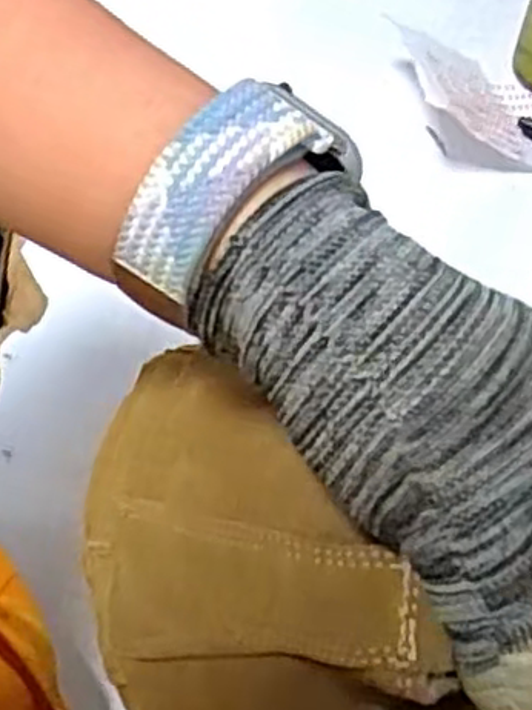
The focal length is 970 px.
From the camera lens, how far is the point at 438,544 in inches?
8.04

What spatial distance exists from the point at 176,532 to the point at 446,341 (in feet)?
0.37

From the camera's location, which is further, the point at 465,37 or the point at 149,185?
the point at 465,37

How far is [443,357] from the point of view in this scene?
0.672 ft

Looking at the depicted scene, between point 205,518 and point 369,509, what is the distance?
0.07 m

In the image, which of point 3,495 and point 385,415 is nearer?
point 385,415

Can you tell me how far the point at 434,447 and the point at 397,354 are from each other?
0.02 metres

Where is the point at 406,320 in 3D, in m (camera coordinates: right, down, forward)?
(0.030, -0.007, 0.207)

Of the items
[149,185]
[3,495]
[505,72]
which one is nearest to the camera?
[149,185]

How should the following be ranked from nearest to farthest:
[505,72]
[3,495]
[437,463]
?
[437,463]
[3,495]
[505,72]

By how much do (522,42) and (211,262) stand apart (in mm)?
563

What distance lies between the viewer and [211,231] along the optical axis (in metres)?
0.22

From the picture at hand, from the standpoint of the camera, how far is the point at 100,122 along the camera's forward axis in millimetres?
238

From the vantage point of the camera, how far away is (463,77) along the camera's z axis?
698 mm

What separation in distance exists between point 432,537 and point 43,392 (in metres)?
0.42

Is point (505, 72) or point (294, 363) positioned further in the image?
point (505, 72)

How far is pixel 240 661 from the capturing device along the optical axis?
25.9cm

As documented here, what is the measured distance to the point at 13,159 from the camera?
0.25 metres

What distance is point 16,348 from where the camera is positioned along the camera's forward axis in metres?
0.60

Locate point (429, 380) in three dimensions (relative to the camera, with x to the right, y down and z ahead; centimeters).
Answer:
(3.4, 0.5, 20.3)

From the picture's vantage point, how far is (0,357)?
59.8 centimetres

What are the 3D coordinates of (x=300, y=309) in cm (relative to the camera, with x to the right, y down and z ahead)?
(0.8, -1.0, 21.3)

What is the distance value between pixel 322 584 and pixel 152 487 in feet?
0.28
